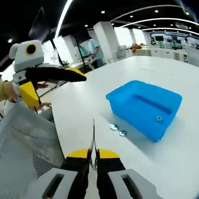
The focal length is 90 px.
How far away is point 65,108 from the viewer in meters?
0.347

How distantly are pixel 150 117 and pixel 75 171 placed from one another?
19.9cm

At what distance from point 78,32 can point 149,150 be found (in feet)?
6.784

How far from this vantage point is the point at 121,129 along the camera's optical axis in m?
0.189

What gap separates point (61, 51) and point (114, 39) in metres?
2.423

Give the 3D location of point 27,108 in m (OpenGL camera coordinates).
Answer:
(-0.238, -0.025, -0.216)

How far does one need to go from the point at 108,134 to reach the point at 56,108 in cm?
29.0

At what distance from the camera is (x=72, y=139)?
0.658 ft

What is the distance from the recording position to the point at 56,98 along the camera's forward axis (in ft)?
1.567

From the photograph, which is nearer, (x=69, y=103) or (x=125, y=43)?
(x=69, y=103)

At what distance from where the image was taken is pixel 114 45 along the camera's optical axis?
3.285 metres

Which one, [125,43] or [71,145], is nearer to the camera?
[71,145]

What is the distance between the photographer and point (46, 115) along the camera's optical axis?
828 millimetres

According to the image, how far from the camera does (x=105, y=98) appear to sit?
12.73 inches

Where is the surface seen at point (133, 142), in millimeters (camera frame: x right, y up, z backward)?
(69, -84, -153)

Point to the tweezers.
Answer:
(93,135)

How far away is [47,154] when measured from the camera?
156 millimetres

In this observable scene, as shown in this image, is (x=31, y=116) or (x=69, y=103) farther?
(x=69, y=103)
